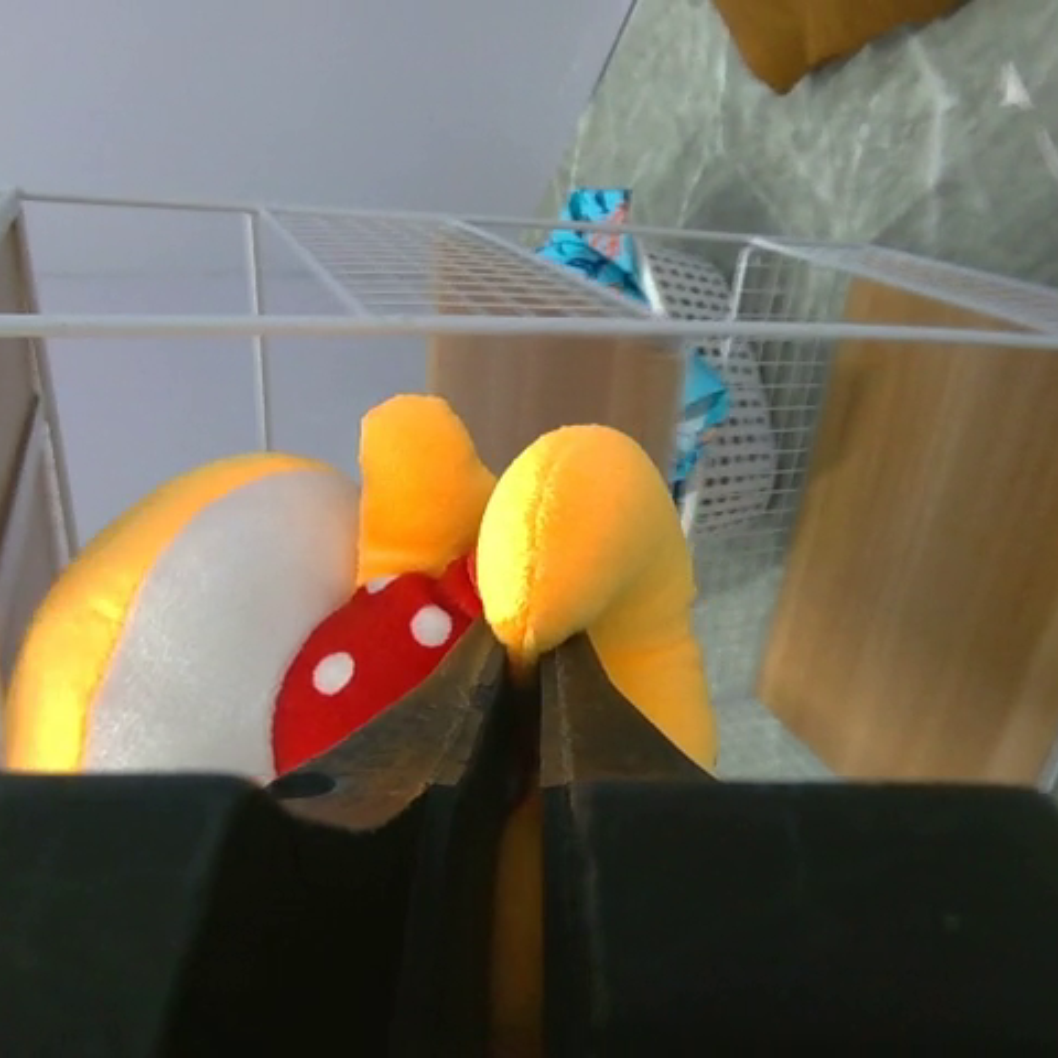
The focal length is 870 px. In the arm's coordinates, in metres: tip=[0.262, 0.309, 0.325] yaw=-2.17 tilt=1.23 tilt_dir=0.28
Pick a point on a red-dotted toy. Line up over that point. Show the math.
Red-dotted toy: pixel (358, 662)
Going straight down, the gripper lands: right of the image
Offset right in the image ~ -0.014 m
Offset up in the image ~ -0.006 m
Image right, in the arm's axes = (cos(yaw), sin(yaw)) = (cos(-2.17), sin(-2.17)) = (-0.564, -0.826)
Image up, in the arm's axes = (-sin(yaw), cos(yaw)) = (0.826, -0.564)
Move = offset right * image right + offset up * image up = -0.014 * (-0.564, -0.826) + (-0.006) * (0.826, -0.564) = (0.003, 0.015) m
New position = tip + move = (0.262, 0.309) + (0.003, 0.015) = (0.265, 0.324) m
Length of the move = sqrt(0.003**2 + 0.015**2) = 0.015 m
Lined up before moving (within 0.02 m)? 0.015 < 0.02, so yes
